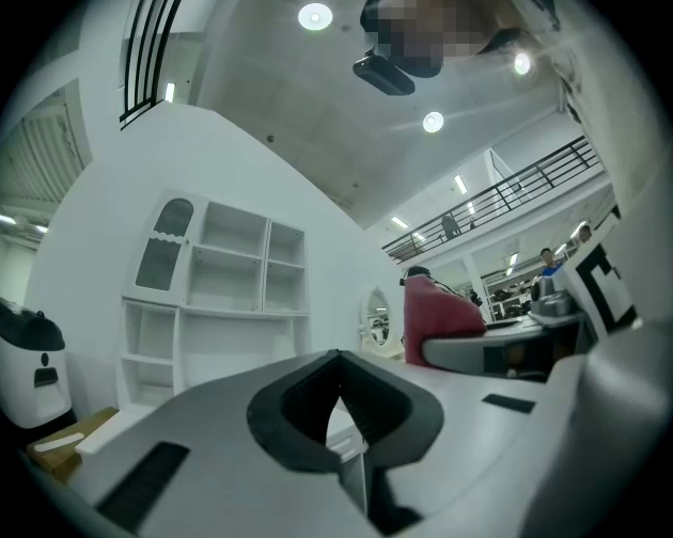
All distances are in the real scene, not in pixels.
pixel <390, 130> to pixel <363, 397> straight line: 4.98 m
more distant of pixel <319, 325> / pixel <390, 192>: pixel <390, 192>
pixel <345, 165> depth: 4.22 m
pixel <363, 397> camera distance: 0.08 m
pixel <200, 295> distance from pixel <345, 165>: 4.79 m
pixel <200, 295> depth estimate: 0.79 m
